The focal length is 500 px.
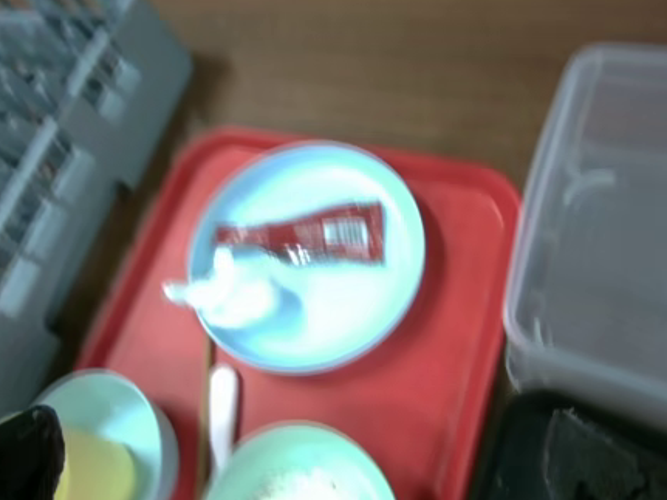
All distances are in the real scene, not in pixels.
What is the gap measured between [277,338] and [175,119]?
260 mm

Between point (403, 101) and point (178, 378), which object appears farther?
point (403, 101)

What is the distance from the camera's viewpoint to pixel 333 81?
1.531ft

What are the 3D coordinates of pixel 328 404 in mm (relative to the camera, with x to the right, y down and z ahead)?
(-4, 107, 348)

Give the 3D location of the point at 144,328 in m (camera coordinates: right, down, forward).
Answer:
(-0.156, 0.065, 0.406)

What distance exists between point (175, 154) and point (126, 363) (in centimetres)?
20.2

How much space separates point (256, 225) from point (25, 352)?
0.216m

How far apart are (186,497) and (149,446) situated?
0.144ft

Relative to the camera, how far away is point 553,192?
1.167 ft

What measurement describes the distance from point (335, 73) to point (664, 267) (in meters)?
0.308

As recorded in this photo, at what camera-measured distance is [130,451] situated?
34.7 centimetres

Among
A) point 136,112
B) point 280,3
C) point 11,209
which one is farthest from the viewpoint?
point 280,3

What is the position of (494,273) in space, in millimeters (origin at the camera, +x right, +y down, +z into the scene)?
(112, 16, 358)

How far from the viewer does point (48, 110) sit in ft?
1.661

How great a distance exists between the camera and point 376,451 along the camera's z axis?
33.0 cm

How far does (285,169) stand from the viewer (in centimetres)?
41.7

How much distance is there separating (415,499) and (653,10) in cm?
41.6

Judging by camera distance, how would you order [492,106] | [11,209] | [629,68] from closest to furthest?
[629,68]
[11,209]
[492,106]

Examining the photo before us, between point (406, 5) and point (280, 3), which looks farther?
point (280, 3)

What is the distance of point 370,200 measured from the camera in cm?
39.5

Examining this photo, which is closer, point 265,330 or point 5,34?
point 265,330

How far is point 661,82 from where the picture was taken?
28.6cm

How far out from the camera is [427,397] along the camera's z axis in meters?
0.336
